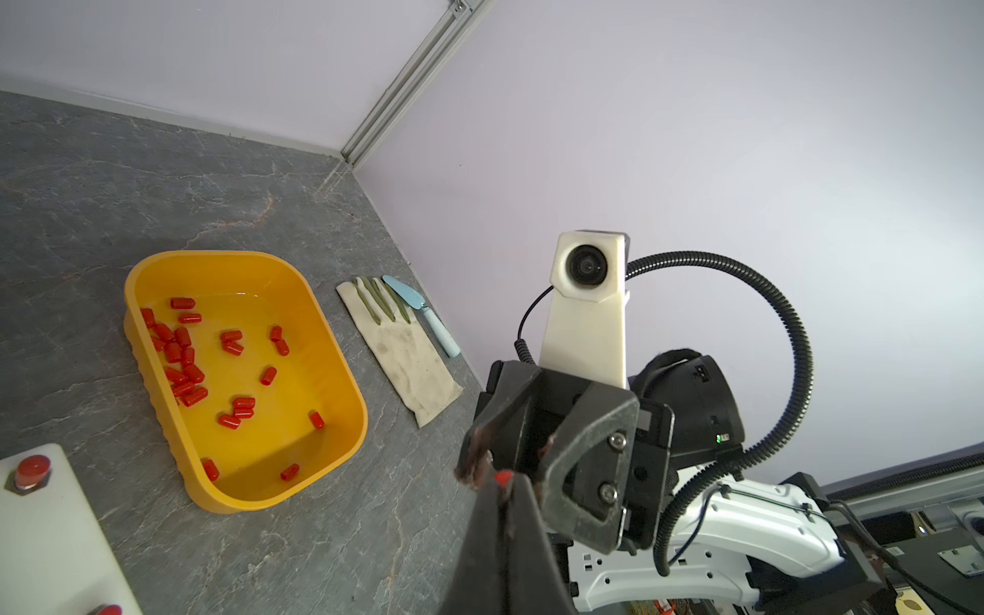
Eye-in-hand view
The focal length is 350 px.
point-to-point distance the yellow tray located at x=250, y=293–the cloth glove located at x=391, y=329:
0.207 metres.
